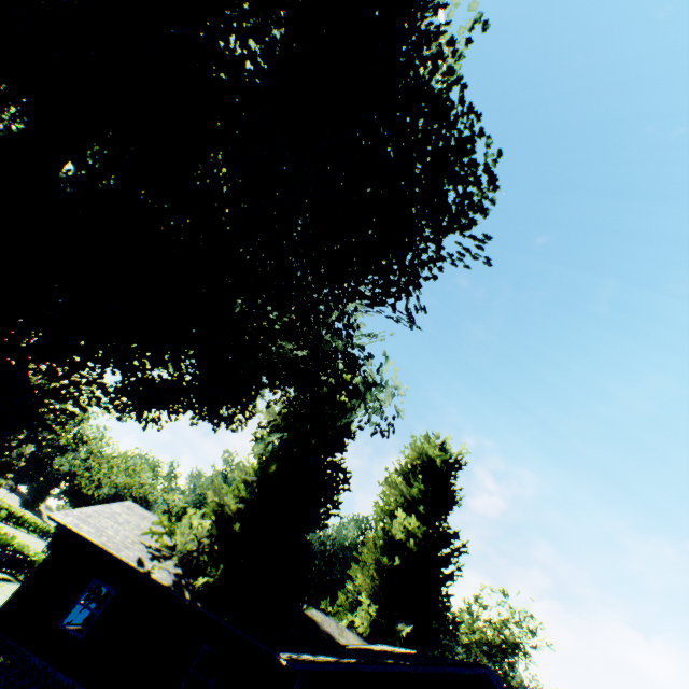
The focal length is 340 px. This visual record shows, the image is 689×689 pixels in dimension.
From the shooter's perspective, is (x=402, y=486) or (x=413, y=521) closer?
(x=413, y=521)

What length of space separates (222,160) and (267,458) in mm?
16986

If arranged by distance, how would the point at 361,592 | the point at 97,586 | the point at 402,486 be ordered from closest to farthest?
the point at 97,586, the point at 361,592, the point at 402,486

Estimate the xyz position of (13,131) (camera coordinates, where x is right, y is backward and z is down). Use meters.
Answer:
(-12.26, -12.76, -7.87)

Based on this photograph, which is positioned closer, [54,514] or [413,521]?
[54,514]

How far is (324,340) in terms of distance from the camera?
1752 centimetres

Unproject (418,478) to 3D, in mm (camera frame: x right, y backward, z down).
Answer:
(7057, -32969, 12827)

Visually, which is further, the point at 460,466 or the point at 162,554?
the point at 460,466

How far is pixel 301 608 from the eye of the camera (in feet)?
58.4

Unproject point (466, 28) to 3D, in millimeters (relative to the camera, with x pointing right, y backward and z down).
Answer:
(4791, -13508, -12389)

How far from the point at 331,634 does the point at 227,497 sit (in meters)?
8.49

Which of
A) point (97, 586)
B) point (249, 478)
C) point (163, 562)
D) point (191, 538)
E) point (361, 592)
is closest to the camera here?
point (163, 562)

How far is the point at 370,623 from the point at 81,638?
675 inches

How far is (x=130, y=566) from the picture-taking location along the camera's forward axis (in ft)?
43.0

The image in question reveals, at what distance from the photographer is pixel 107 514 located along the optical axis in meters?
16.2

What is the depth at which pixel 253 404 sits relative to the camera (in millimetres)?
19219

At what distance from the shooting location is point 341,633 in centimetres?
1753

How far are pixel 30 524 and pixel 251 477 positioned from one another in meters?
81.1

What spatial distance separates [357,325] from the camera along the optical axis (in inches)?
516

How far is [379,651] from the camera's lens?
13523mm

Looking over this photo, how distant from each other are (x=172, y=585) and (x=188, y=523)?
2657 mm

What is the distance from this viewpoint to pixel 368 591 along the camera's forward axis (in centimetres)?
2598

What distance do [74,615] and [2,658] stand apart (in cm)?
526
